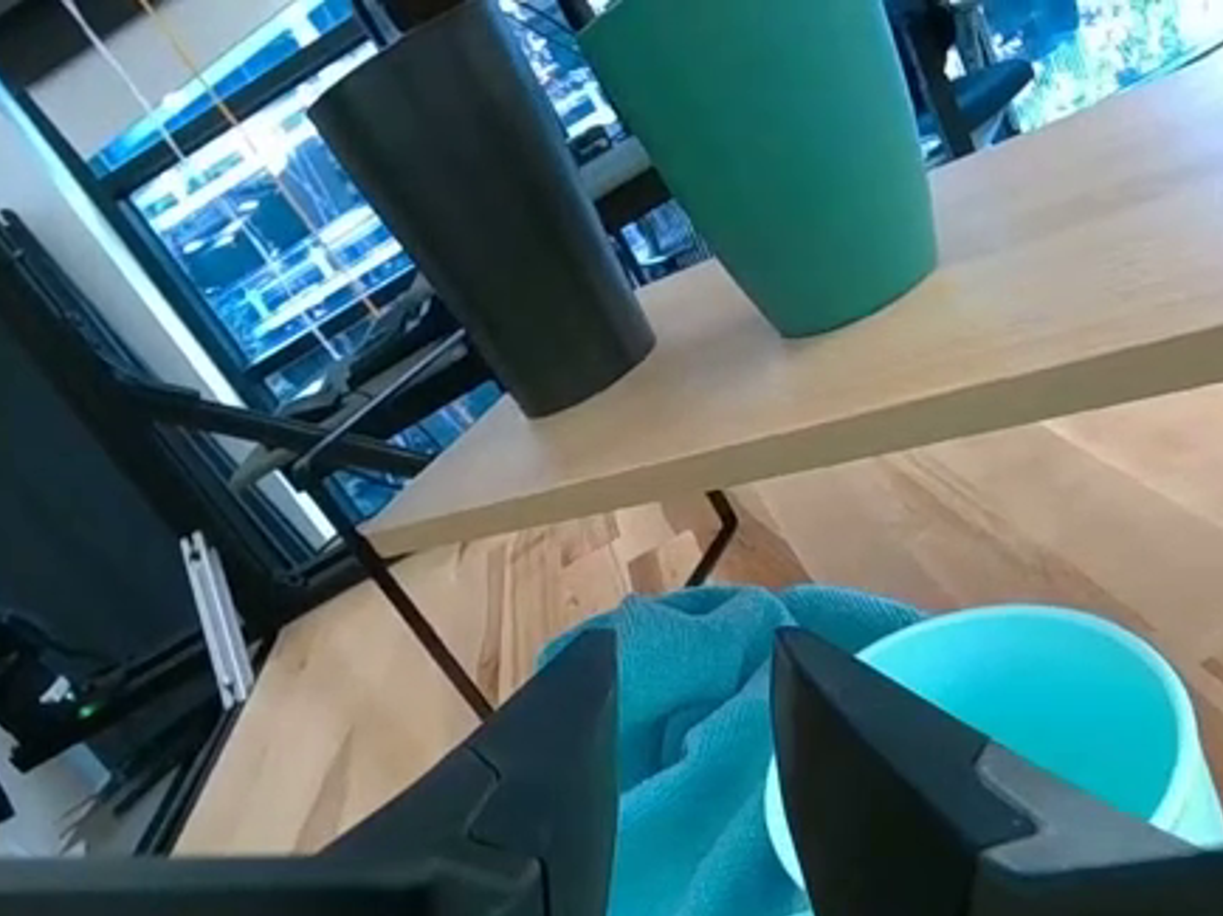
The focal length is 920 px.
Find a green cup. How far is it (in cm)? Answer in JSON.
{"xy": [776, 147], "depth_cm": 24.1}
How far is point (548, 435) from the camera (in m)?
0.33
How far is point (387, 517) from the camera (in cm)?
35.2
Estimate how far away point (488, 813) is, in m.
0.06
